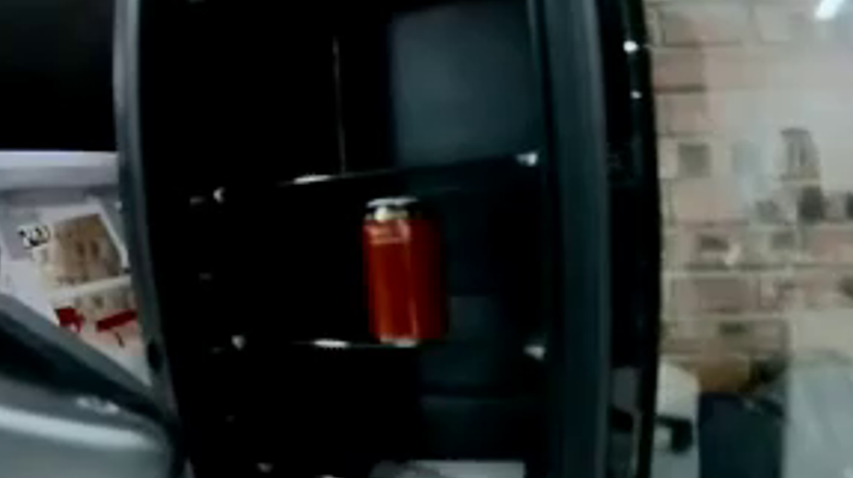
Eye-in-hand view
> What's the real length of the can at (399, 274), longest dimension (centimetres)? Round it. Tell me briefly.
Measured end to end, the can at (399, 274) is approximately 11 cm.
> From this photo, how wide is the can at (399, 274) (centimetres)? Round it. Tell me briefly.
A gripper closing on the can at (399, 274) needs an opening of about 6 cm.
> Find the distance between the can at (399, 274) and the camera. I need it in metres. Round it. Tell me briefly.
From the lens, the can at (399, 274) is about 0.34 m away.
